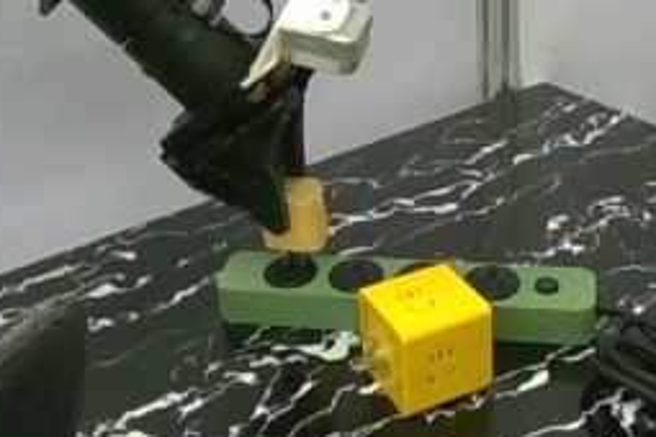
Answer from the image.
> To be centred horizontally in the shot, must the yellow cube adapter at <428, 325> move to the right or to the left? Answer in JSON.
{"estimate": "left"}
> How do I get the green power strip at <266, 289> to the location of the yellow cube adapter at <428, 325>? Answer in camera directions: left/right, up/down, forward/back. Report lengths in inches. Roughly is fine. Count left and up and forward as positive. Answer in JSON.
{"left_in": -4, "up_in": 0, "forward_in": -4}
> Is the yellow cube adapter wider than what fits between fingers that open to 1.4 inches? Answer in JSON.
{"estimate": true}
